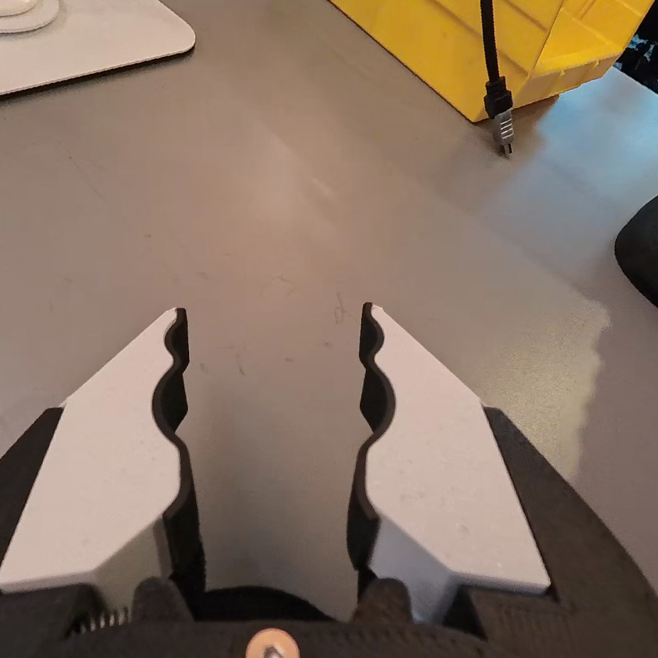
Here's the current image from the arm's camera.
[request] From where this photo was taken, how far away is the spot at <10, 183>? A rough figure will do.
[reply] 19 centimetres
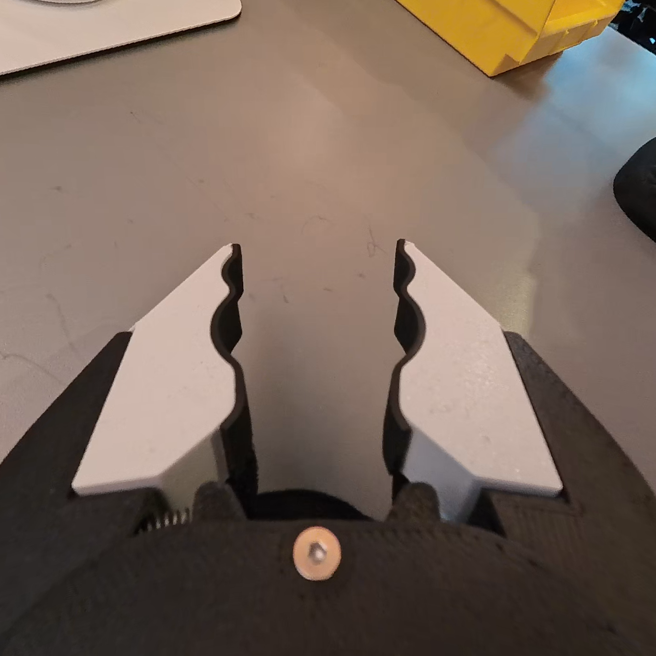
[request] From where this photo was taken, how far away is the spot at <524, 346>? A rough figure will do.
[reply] 9 centimetres
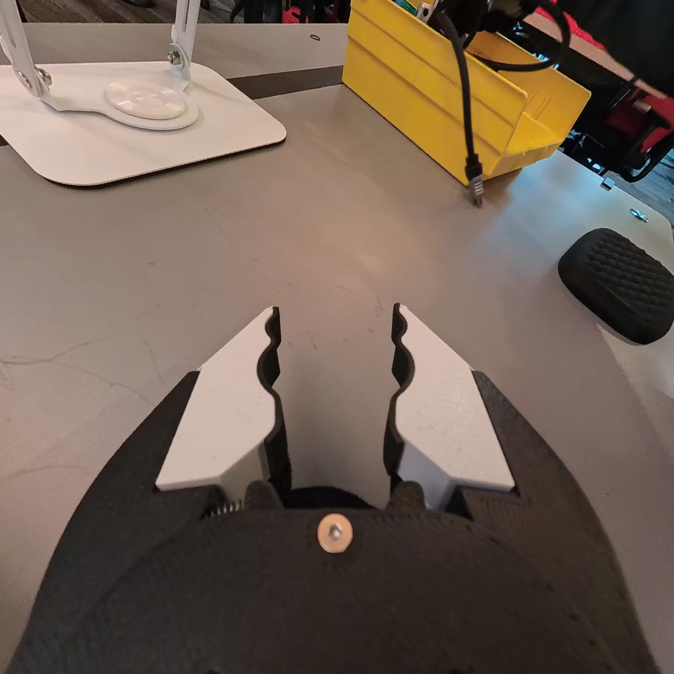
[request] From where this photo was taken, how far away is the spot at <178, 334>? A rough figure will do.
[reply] 17 centimetres
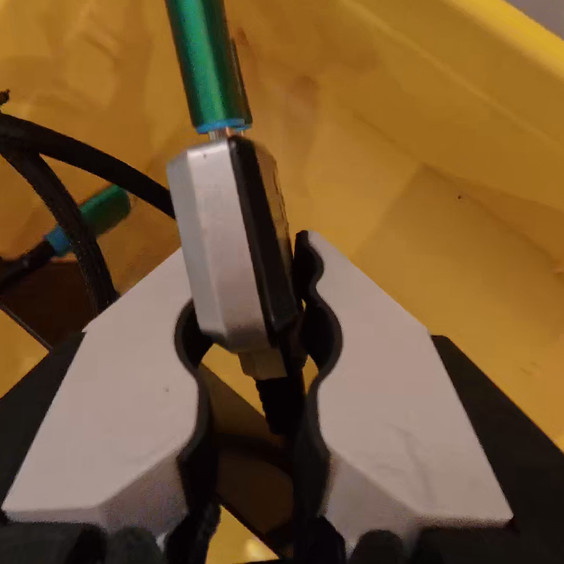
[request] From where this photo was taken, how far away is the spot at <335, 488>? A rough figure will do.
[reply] 7 centimetres
